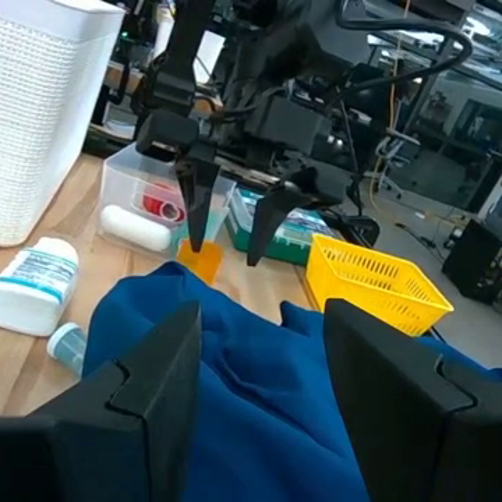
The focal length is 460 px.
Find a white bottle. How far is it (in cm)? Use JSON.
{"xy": [31, 290], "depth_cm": 31.3}
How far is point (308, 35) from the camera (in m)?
0.329
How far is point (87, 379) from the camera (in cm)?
6.9
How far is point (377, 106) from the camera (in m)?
4.518
